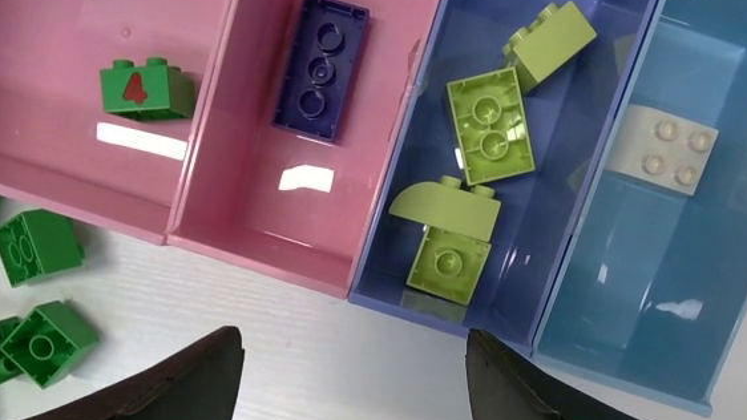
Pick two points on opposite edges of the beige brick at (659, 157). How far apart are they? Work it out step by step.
Real size ≈ 3.1 cm
Opposite edges: (651, 182), (673, 115)
Size in the image = √((673 - 651)² + (182 - 115)²) = 71 px
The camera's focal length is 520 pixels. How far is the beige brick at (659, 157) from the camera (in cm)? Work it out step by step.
Distance = focal length × real size / size in the image = 520 × 3.1 / 71 = 22.7 cm
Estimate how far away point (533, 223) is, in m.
0.241
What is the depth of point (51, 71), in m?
0.265
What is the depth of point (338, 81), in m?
0.250
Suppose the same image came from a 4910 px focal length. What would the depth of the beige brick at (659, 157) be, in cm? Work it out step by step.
Distance = focal length × real size / size in the image = 4910 × 3.1 / 71 = 214.4 cm
